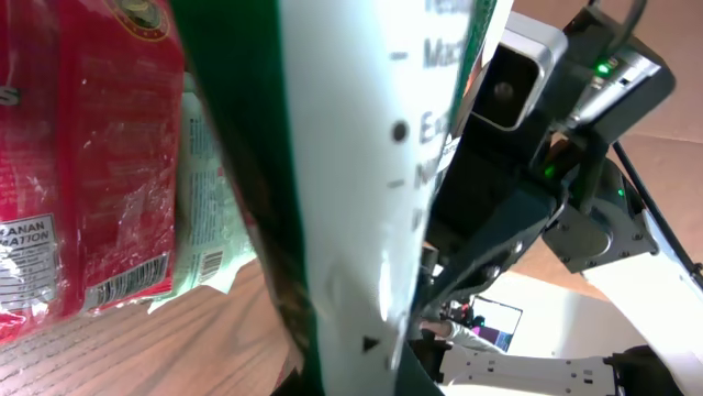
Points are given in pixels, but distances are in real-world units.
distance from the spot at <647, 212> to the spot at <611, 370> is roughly 205 millimeters
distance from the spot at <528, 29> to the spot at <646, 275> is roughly 219 millimeters
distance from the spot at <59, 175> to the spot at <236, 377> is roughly 247 millimeters
